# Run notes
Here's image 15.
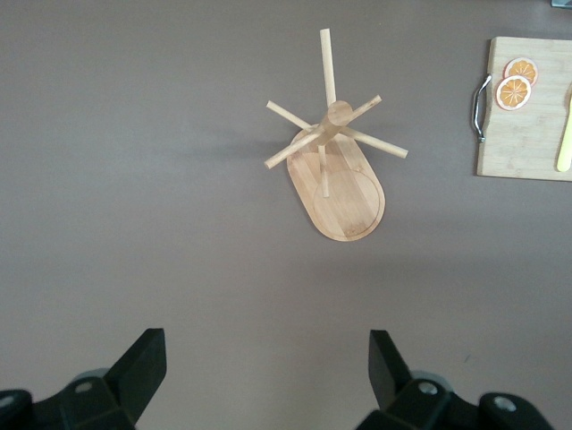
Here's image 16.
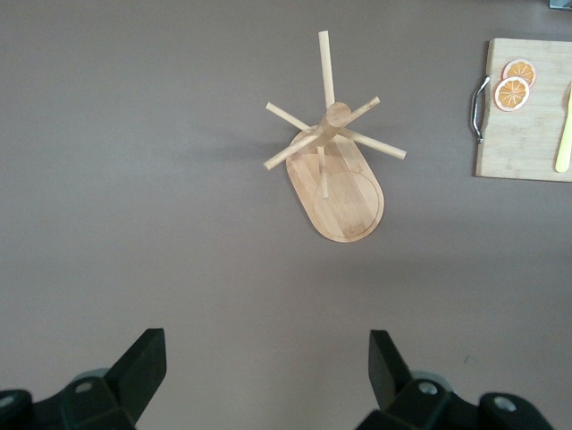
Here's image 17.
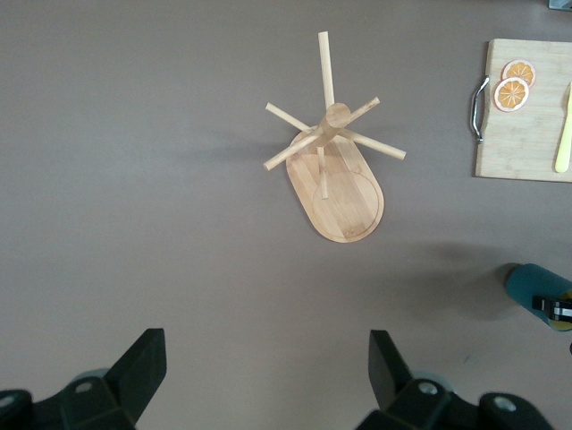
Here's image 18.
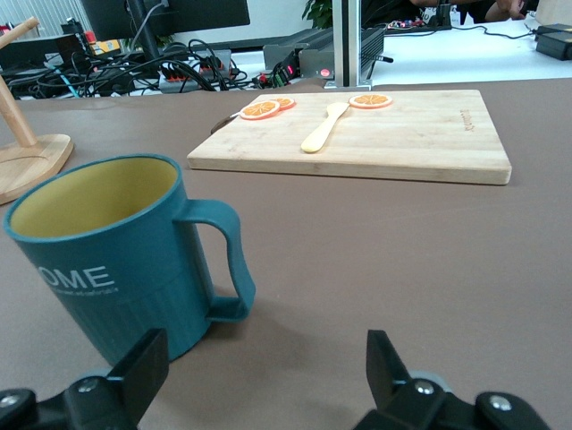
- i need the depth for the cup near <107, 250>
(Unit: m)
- 0.146 m
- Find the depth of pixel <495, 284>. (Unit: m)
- 0.218 m
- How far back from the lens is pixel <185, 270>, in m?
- 0.180 m
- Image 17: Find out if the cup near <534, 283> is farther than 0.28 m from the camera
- Yep
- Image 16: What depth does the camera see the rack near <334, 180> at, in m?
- 0.618 m
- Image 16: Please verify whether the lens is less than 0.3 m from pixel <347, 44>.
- Nope
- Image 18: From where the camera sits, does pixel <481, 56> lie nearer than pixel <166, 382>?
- Nope
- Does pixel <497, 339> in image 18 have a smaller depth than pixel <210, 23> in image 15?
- Yep
